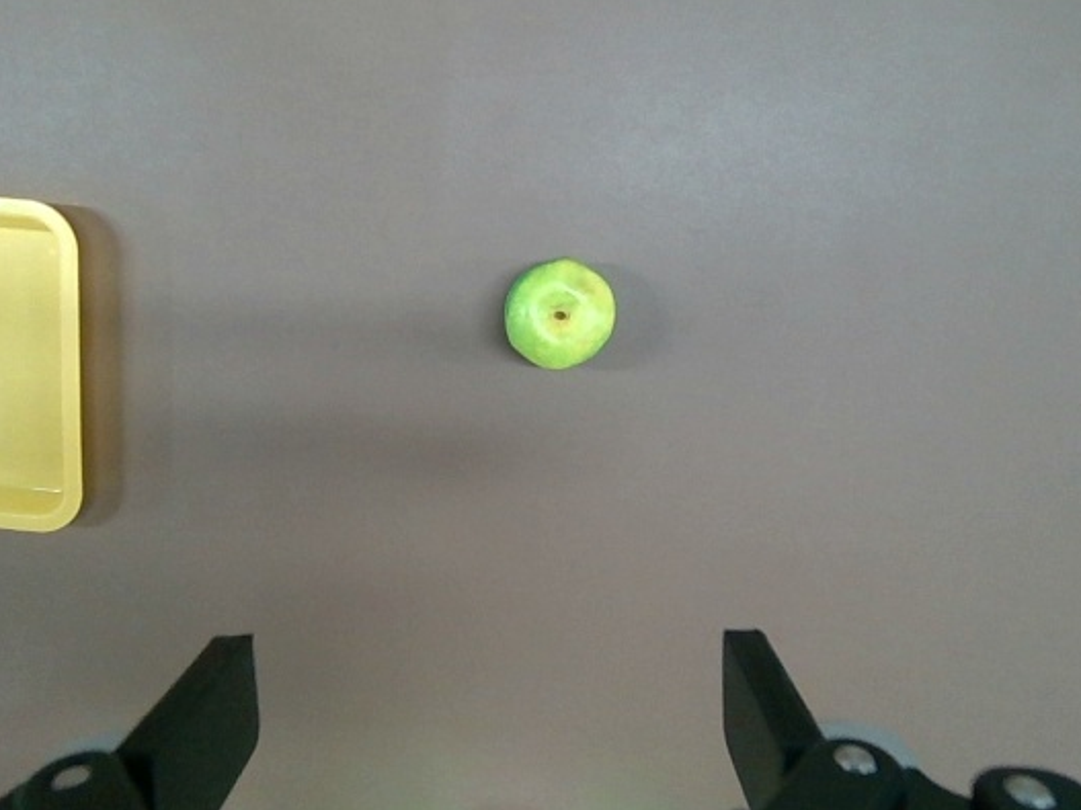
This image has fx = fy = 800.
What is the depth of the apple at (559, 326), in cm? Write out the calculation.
Real span ~ 7.6 cm
Opposite edges: (559, 259), (559, 368)
Span in the image = 368 - 259 = 109 px
Distance from the camera = focal length * real span / span in the image = 800 * 7.6 / 109 = 55.8 cm
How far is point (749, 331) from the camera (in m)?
0.612
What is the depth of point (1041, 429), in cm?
61.6
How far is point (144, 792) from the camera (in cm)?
11.0
